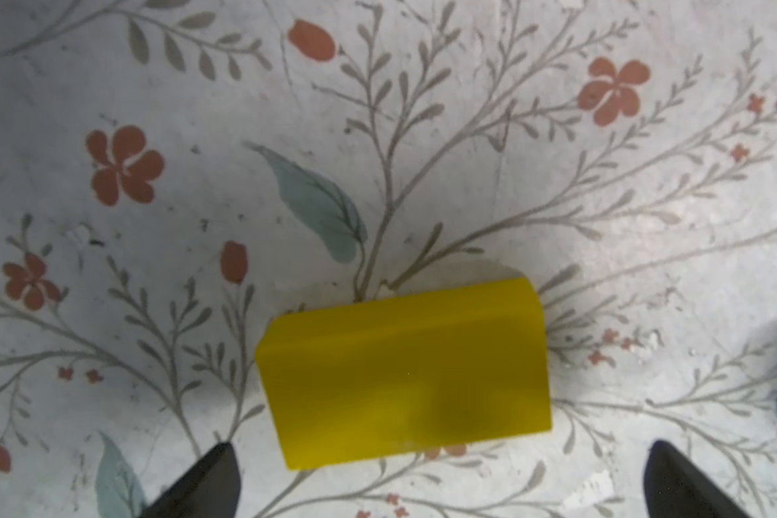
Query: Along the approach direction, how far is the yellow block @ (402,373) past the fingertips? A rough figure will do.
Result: Approx. 1 centimeter.
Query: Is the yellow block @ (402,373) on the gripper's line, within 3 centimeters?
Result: yes
